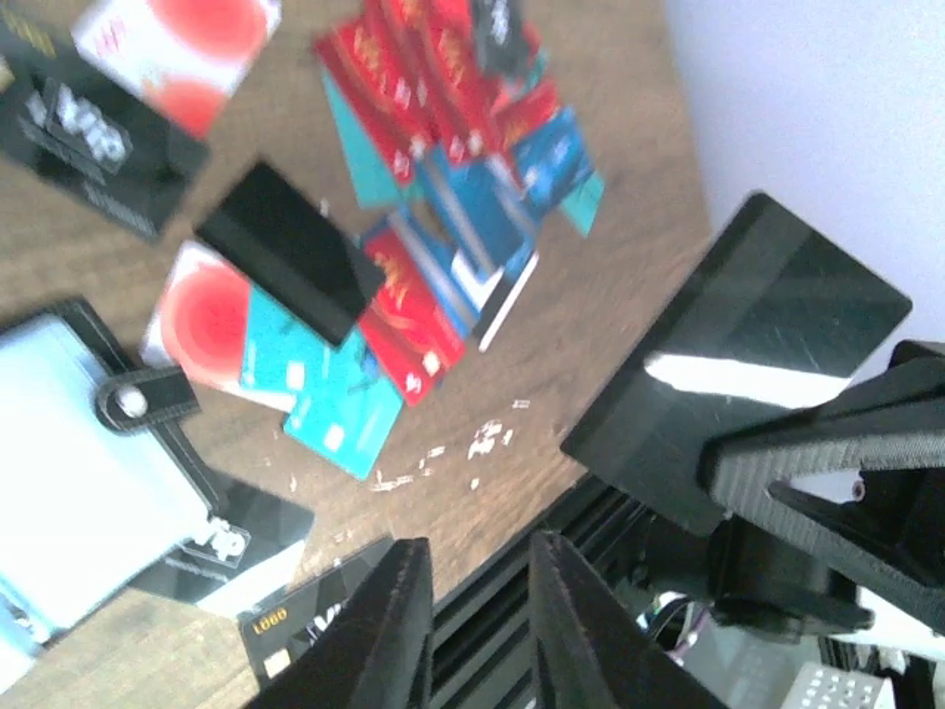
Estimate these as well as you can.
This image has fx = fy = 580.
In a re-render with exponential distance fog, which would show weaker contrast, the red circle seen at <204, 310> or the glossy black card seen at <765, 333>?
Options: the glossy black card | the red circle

the red circle

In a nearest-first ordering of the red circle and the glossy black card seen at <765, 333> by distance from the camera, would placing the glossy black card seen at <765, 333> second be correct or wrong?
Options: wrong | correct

wrong

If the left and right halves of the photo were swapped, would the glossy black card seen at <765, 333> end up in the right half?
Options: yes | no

no

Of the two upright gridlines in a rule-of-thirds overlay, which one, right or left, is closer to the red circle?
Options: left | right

left

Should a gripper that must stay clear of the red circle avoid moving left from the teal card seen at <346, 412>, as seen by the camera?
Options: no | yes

yes

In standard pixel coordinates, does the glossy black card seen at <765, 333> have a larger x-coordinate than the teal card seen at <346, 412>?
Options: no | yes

yes

